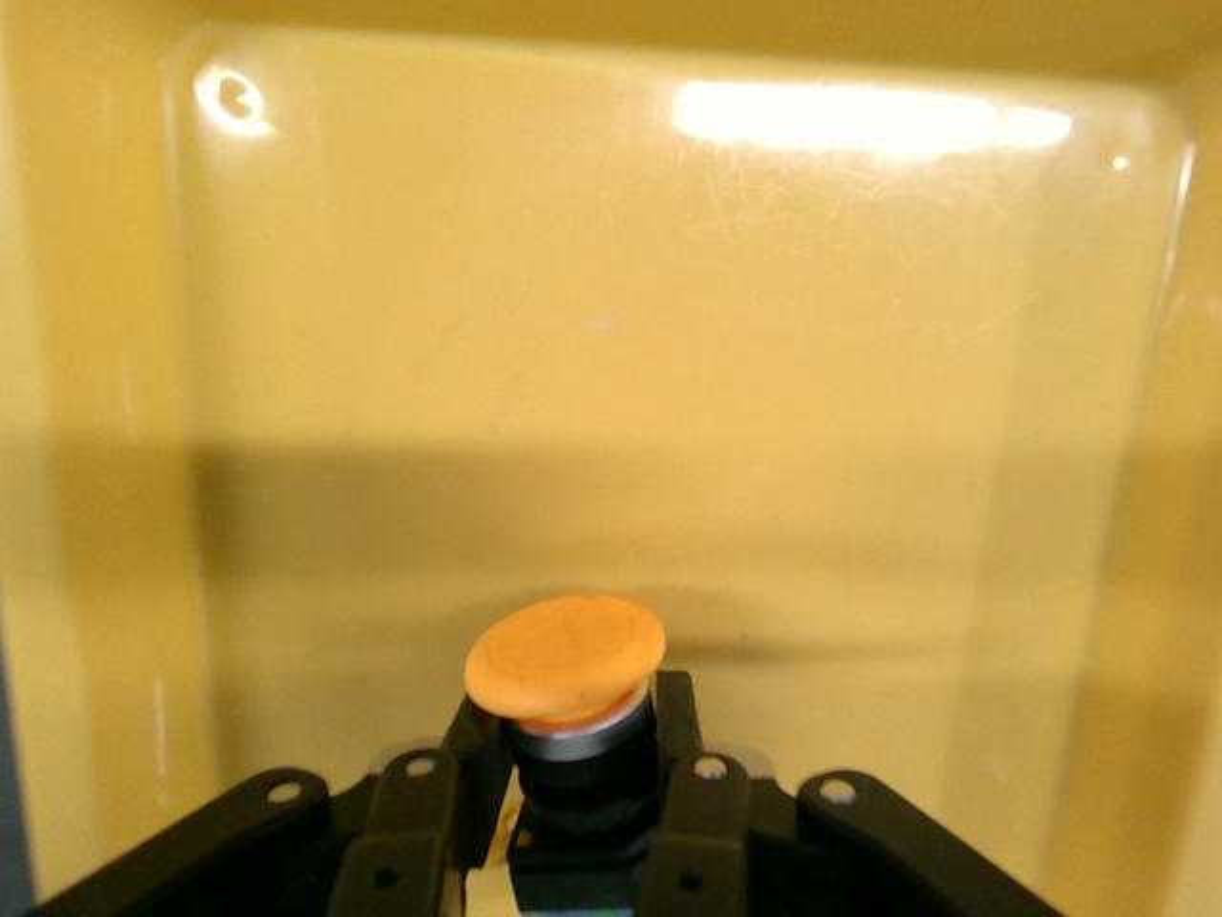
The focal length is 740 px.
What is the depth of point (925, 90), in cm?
15.5
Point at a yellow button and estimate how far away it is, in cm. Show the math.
Pixel: (558, 663)
Endpoints: (467, 680), (665, 640)
Size in the image = √((665 − 467)² + (680 − 640)²) = 202 px
Physical size ≈ 3.9 cm
Depth = focal length × physical size ÷ size in the image = 740 × 3.9 ÷ 202 = 14.3 cm
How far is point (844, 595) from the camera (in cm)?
17.9
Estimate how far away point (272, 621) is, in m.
0.179
